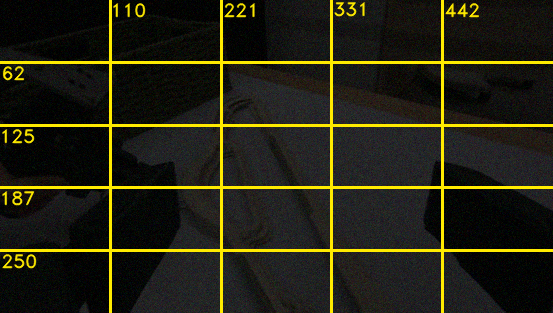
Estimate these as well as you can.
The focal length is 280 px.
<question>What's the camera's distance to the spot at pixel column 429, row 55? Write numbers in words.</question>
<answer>One hundred thirty centimetres.</answer>
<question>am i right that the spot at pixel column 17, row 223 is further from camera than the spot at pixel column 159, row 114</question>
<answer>No.</answer>
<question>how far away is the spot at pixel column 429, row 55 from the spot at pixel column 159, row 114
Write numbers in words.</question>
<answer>One hundred twenty-nine centimetres.</answer>
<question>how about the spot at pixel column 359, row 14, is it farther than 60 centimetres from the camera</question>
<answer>Yes.</answer>
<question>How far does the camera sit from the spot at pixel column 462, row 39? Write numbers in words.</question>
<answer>One hundred nineteen centimetres.</answer>
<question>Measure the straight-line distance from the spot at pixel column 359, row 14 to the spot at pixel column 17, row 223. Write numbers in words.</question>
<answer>One hundred forty-seven centimetres.</answer>
